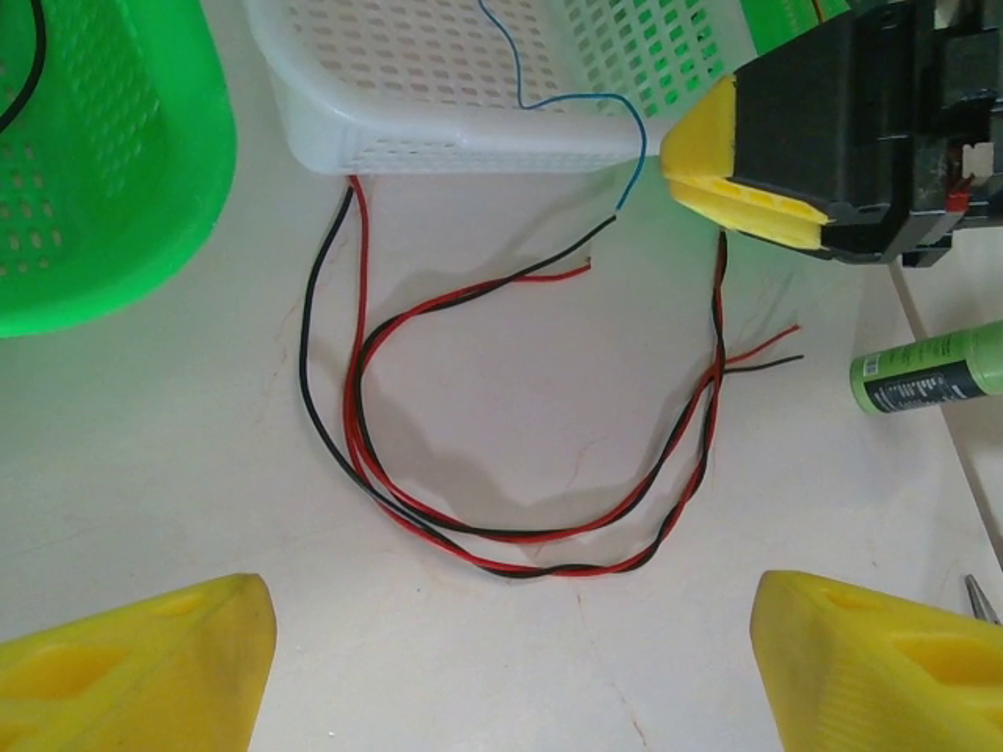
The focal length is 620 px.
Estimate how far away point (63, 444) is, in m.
0.222
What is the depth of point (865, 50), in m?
0.187
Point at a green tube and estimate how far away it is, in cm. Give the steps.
Position in the image: (933, 368)
Opposite edges: (923, 340), (938, 402)
Size in pixels = sqrt((938 - 923)^2 + (402 - 340)^2) = 64 px
True size ≈ 4.7 cm
Depth = focal length * true size / size in pixels = 620 * 4.7 / 64 = 45.5 cm
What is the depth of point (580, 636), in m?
0.312
